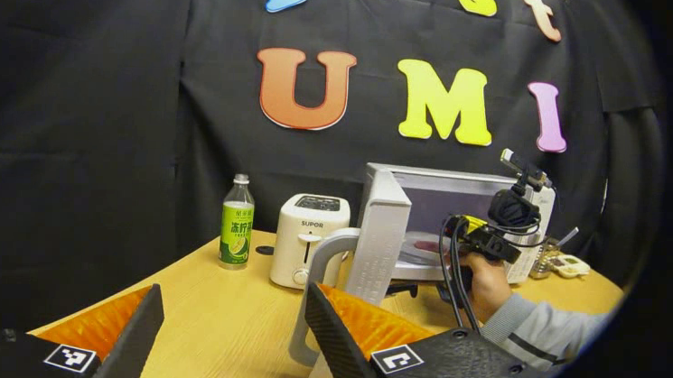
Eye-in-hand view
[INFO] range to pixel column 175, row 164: 868 millimetres
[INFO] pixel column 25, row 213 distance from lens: 365 millimetres
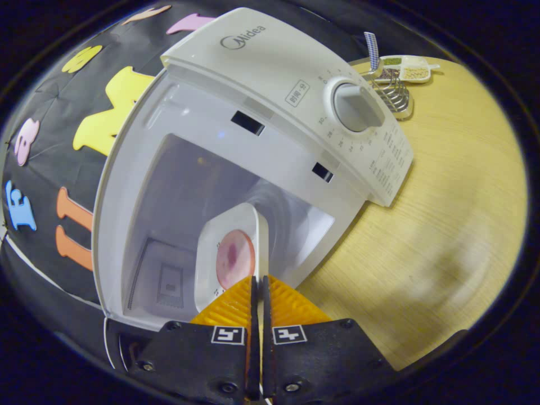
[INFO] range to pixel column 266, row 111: 94 millimetres
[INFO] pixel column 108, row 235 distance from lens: 99 millimetres
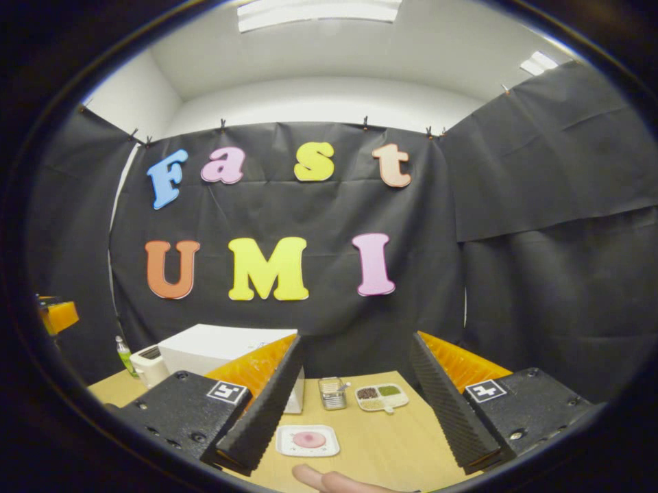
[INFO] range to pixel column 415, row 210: 1009 millimetres
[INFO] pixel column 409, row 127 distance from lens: 1178 millimetres
